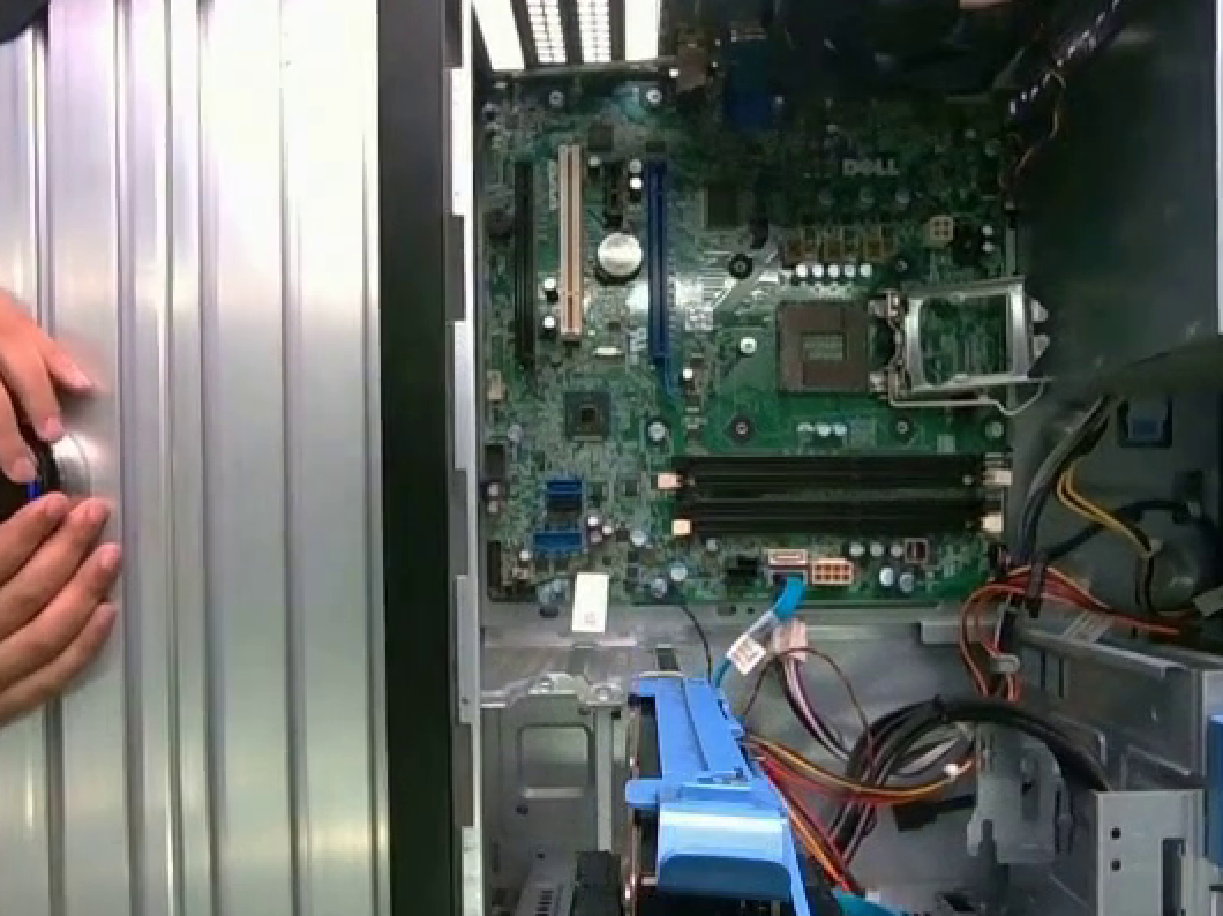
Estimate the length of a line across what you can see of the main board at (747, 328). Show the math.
Actual size: about 22.9 cm
Endpoints: (747, 102), (747, 601)
Size in the image = 601 - 102 = 499 px
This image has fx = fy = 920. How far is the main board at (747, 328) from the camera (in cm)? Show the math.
Distance = focal length * actual size / size in the image = 920 * 22.9 / 499 = 42.2 cm
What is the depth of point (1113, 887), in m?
0.282
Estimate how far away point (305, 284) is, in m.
0.440
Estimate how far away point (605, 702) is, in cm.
28.8
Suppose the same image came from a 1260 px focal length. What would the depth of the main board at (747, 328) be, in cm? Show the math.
Distance = focal length * actual size / size in the image = 1260 * 22.9 / 499 = 57.8 cm
